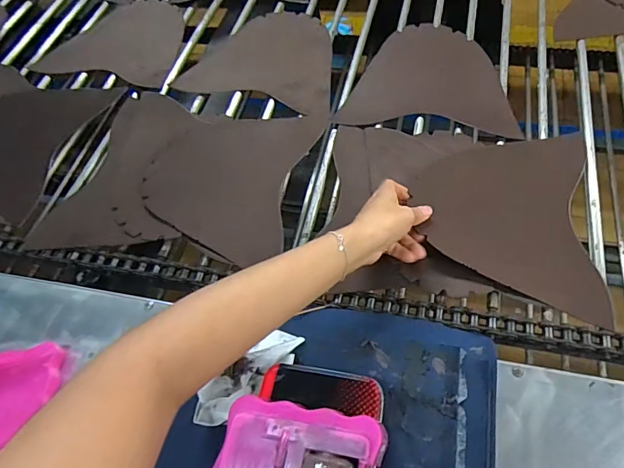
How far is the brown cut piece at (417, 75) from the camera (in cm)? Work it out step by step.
Opposite edges: (334, 117), (522, 133)
Real span ~ 28.9 cm
Span in pixels = sqrt((522 - 334)**2 + (133 - 117)**2) = 189 px
Focal length ~ 430 px
Depth = focal length * real span / span in pixels = 430 * 28.9 / 189 = 65.8 cm
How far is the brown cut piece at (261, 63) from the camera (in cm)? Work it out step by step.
Opposite edges: (174, 80), (329, 111)
Real span ~ 26.1 cm
Span in pixels = sqrt((329 - 174)**2 + (111 - 80)**2) = 158 px
Depth = focal length * real span / span in pixels = 430 * 26.1 / 158 = 71.0 cm
